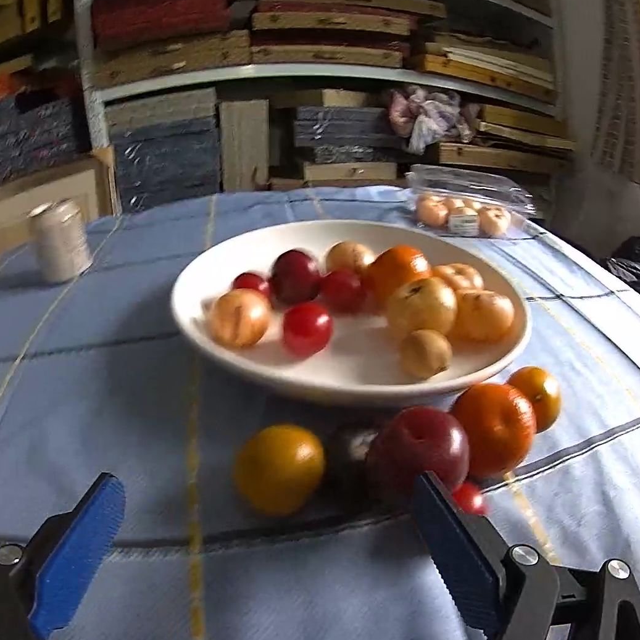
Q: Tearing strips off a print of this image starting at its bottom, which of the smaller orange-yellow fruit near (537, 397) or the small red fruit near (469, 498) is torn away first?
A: The small red fruit.
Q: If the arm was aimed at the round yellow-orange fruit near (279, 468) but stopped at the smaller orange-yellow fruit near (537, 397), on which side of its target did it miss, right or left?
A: Right.
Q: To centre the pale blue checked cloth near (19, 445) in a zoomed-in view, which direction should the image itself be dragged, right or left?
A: Right.
